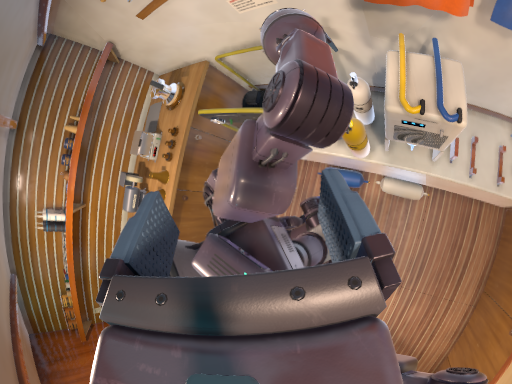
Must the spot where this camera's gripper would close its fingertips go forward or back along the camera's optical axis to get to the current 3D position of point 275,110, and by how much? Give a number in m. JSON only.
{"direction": "forward", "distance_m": 0.098}

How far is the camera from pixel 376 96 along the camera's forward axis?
1057 mm

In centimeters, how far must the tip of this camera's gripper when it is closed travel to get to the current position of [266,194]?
20.0

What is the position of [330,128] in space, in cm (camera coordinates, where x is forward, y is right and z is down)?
(23.1, 8.5, -7.3)

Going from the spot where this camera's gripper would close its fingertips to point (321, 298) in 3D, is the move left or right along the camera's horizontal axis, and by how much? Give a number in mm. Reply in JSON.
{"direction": "right", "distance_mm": 27}

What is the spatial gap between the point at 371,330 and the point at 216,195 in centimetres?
39.5

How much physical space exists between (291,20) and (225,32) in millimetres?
802

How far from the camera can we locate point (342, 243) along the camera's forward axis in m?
0.092

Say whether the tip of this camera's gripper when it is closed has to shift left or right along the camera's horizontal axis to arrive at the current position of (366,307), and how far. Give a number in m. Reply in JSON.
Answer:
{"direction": "right", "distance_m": 0.040}

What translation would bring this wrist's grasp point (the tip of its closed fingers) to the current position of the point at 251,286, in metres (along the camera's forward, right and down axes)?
(-0.069, 0.007, 0.021)

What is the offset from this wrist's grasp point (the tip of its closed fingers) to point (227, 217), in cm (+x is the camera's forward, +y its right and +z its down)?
(30.2, -4.9, 4.4)

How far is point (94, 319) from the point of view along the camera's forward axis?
4.547 ft

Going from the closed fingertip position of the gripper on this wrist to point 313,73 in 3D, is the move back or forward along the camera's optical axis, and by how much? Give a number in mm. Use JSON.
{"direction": "forward", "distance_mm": 76}

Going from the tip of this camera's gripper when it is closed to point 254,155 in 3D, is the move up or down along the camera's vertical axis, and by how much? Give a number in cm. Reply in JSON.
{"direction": "up", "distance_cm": 6.1}

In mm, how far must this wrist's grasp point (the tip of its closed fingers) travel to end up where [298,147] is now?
176

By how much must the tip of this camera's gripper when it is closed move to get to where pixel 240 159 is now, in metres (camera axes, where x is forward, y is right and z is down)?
(0.187, -0.014, -0.056)

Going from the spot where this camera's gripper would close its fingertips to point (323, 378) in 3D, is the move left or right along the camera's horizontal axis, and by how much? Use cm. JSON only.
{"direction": "right", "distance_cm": 2.5}

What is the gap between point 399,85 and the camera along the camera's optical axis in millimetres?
527

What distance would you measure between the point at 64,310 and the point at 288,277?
81.30 inches

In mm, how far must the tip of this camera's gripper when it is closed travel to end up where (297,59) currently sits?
198
